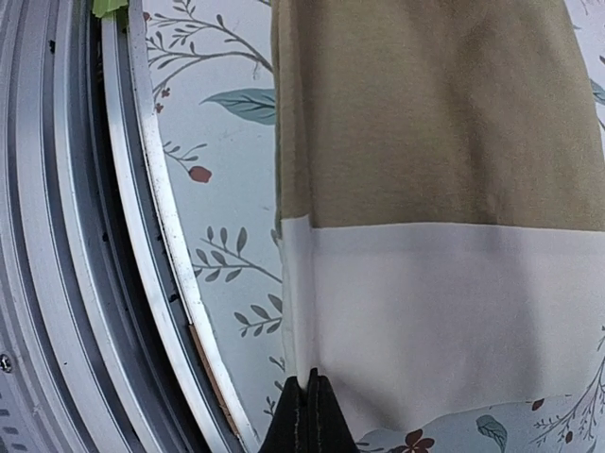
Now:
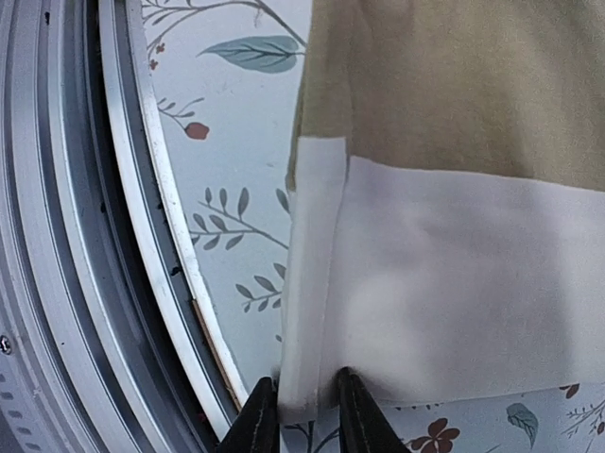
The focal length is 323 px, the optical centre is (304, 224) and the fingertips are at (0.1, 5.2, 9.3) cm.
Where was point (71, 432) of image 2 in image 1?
[70, 450]
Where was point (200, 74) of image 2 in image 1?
[203, 121]
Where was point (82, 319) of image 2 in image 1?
[86, 339]
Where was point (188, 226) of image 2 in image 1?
[191, 259]
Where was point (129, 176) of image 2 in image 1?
[130, 207]
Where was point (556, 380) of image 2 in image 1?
[525, 394]
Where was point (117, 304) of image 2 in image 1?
[120, 328]
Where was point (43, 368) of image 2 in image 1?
[44, 387]
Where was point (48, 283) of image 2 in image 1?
[52, 305]
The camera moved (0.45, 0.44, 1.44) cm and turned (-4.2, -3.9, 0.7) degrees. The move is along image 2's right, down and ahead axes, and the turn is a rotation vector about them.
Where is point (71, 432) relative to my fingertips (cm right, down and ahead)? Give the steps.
Same point in image 1: (70, 450)
Lens distortion: significant, but it mostly cancels in the depth
Without the rotation = (70, 450) rotated by (4.2, 3.9, -0.7) degrees = (114, 410)
Parallax in x = 114 - 71 = 43 px
Pixels from centre = 114 - 304 = -190 px
Depth = (focal length * move right - pixels from centre * move ahead) / parallax = (323 * 0.45 - (-190) * 1.44) / 43 = (145.35 - (-273.6)) / 43 = 418.95 / 43 = 9.7 cm
Right of the camera ~ -10.5 cm
Down from the camera ~ 9.4 cm
Offset = (right, down, depth) - fingertips = (-10.5, 9.4, 9.7) - (0.1, 5.2, 9.3) = (-10.6, 4.2, 0.4) cm
Is that point where the fingertips would close? no
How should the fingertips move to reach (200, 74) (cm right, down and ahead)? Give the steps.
Same point in image 1: (203, 121)
Lens distortion: too large to triangulate
Estimated depth ~ 9.7 cm
Right of the camera ~ -3.5 cm
Down from the camera ~ -5.1 cm
Offset = (right, down, depth) - fingertips = (-3.5, -5.1, 9.7) - (0.1, 5.2, 9.3) = (-3.6, -10.3, 0.4) cm
Is that point where the fingertips would close? no
